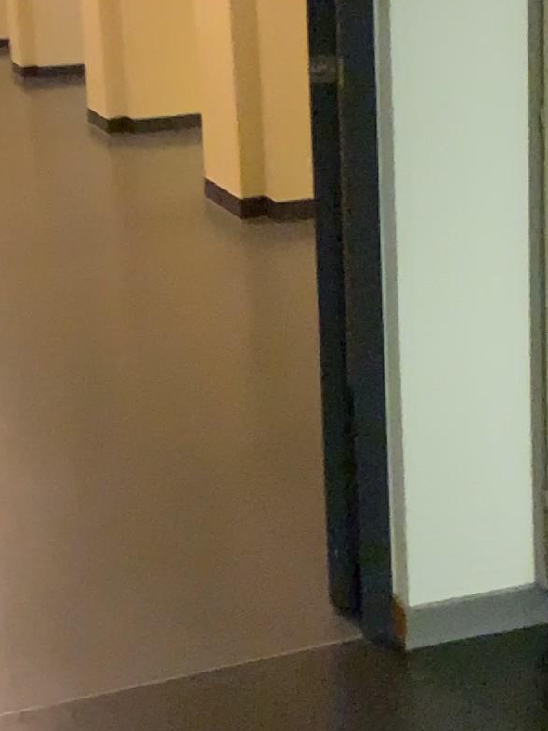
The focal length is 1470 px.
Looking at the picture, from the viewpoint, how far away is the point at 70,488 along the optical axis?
3685mm

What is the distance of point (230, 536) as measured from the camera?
11.1 feet

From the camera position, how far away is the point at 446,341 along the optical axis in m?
2.70

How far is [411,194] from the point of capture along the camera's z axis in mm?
2583

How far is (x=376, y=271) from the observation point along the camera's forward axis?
2.59m

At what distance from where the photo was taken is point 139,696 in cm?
273

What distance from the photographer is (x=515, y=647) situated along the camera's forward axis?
9.45 ft

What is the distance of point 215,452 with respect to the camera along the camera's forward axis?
12.6 feet

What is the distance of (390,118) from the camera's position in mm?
2527
